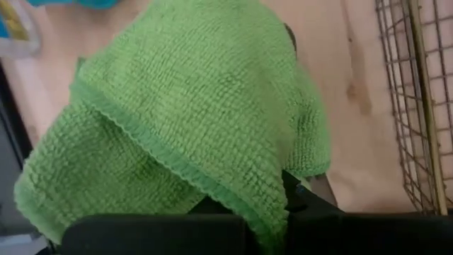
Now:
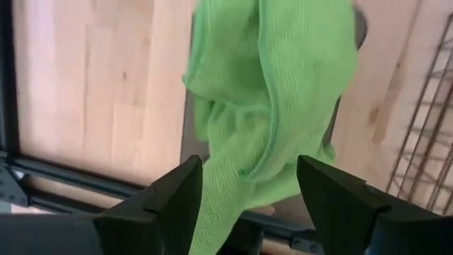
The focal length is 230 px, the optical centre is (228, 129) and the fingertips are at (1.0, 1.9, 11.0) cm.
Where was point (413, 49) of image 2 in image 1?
[355, 22]
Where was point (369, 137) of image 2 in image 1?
[358, 111]
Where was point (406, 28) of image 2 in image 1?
[340, 7]
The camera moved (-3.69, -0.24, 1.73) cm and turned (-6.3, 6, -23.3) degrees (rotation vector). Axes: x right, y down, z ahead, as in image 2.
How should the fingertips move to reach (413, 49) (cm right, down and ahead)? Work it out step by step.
Same point in image 1: (355, 22)
Lens distortion: small
Without the rotation = (355, 22) rotated by (6.3, -6, 23.3) degrees = (366, 53)
Parallax in x = 366 - 413 = -47 px
Pixels from centre = 366 - 228 = 138 px
Depth = (focal length · move right - pixels from centre · move ahead) / parallax = (230 · (-3.69) - 138 · 1.73) / (-47) = (-848.7 - 238.74) / (-47) = -1087.44 / (-47) = 23.1 cm
Right of the camera ≈ 18.9 cm
Down from the camera ≈ -8.2 cm
From the fingertips = (right, down, depth) - fingertips = (18.9, -8.2, 23.1) - (1.0, 1.9, 11.0) = (17.9, -10.1, 12.1) cm
Would closing now pinch that exact spot? no
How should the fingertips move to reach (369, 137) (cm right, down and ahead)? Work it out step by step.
Same point in image 1: (358, 111)
Lens distortion: small
Without the rotation = (358, 111) rotated by (6.3, -6, 23.3) degrees = (330, 134)
Parallax in x = 330 - 369 = -39 px
Pixels from centre = 330 - 228 = 102 px
Depth = (focal length · move right - pixels from centre · move ahead) / parallax = (230 · (-3.69) - 102 · 1.73) / (-39) = (-848.7 - 176.46) / (-39) = -1025.16 / (-39) = 26.3 cm
Right of the camera ≈ 16.4 cm
Down from the camera ≈ 0.8 cm
From the fingertips = (right, down, depth) - fingertips = (16.4, 0.8, 26.3) - (1.0, 1.9, 11.0) = (15.4, -1.1, 15.3) cm
Would closing now pinch that exact spot? no
